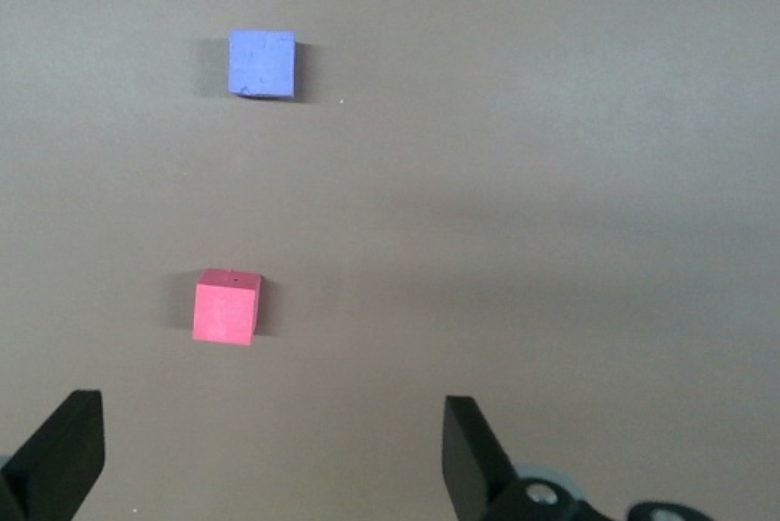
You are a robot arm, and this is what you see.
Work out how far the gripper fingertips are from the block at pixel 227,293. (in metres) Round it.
about 0.43 metres
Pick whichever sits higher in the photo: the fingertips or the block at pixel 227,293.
the block at pixel 227,293
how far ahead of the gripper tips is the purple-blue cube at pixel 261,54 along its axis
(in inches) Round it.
about 16 inches
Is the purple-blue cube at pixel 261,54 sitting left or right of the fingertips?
left
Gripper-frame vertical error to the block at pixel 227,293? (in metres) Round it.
down 0.06 metres
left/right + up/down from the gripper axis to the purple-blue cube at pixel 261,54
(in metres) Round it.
left 0.04 metres / up 0.17 metres
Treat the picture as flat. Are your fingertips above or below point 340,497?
above
